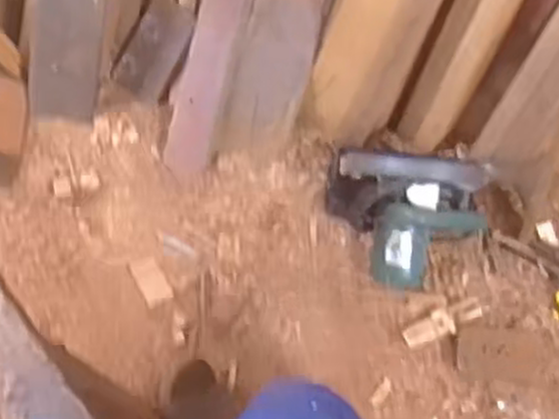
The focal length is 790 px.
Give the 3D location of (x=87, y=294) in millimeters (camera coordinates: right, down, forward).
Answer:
(-325, 144, 1319)

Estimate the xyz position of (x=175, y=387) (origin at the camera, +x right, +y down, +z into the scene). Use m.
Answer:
(-0.161, 0.275, 1.218)

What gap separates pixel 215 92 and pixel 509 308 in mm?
612

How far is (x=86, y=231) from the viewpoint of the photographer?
4.495ft

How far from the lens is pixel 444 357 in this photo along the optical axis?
1292mm

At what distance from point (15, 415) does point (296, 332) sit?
2.319 feet

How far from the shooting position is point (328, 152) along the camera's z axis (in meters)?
1.42

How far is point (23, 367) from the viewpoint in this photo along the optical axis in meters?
0.68

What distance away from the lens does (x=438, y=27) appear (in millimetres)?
1247

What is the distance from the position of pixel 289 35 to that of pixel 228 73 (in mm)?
127

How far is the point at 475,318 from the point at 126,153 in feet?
2.18

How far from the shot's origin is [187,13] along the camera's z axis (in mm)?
1385

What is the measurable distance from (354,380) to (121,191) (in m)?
0.52

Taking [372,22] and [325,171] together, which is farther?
[325,171]

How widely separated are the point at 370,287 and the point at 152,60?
0.57 m

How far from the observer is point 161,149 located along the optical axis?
142.0 centimetres

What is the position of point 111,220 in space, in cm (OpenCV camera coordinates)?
(-29.7, 2.0, 137.9)

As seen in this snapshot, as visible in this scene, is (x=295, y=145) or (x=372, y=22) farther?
(x=295, y=145)

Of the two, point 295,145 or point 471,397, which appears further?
point 295,145

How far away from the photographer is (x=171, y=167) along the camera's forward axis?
140.9cm

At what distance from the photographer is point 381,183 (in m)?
1.31
